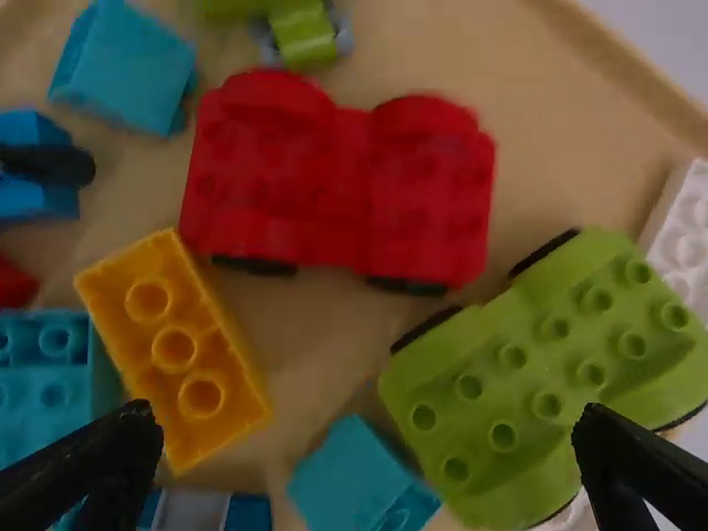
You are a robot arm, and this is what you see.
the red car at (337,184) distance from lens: 13.1 centimetres
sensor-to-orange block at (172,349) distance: 12.7 centimetres
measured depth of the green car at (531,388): 12.3 centimetres
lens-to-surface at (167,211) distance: 15.2 centimetres
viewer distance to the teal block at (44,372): 12.3 centimetres
